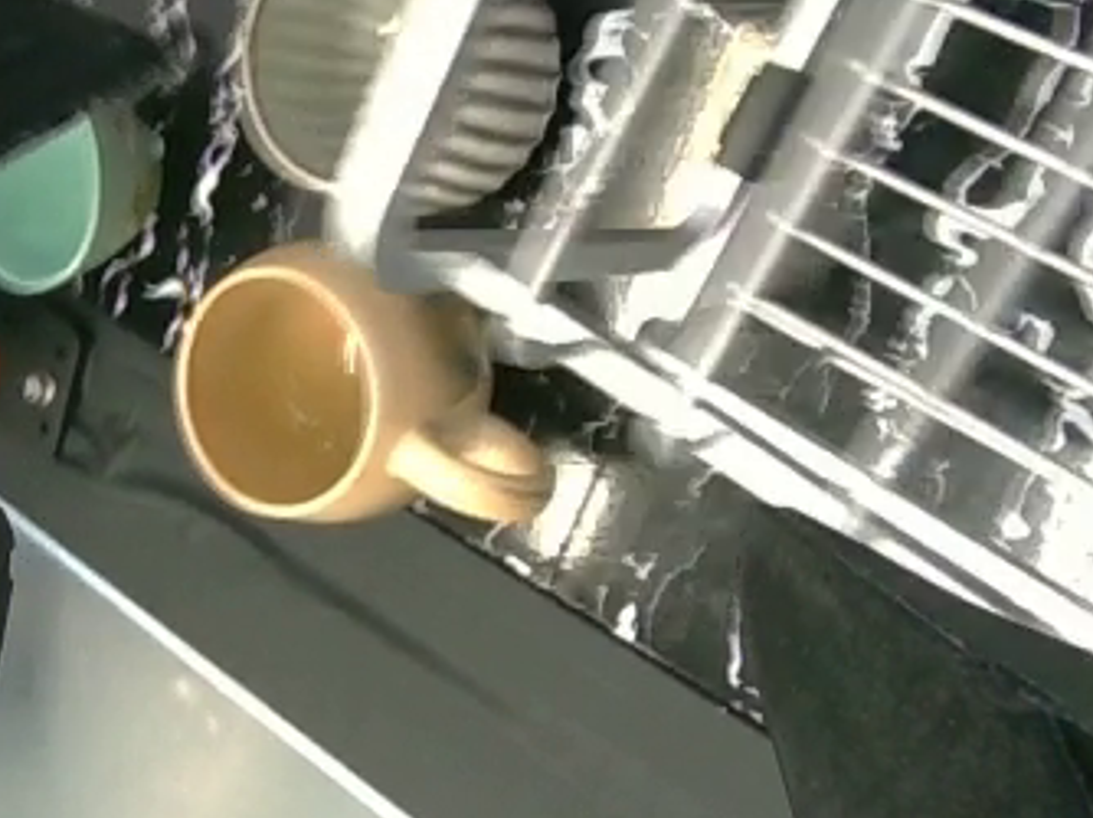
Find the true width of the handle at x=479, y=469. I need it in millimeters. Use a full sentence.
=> The span of the handle at x=479, y=469 from edge to edge is 48 millimeters.
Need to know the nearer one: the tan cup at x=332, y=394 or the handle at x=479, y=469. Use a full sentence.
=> Looking at the tan cup at x=332, y=394 and the handle at x=479, y=469, what sits nearer the lens is the handle.
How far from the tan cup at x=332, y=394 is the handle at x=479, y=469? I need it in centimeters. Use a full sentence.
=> The straight-line distance between the handle at x=479, y=469 and the tan cup at x=332, y=394 is 9.2 centimeters.
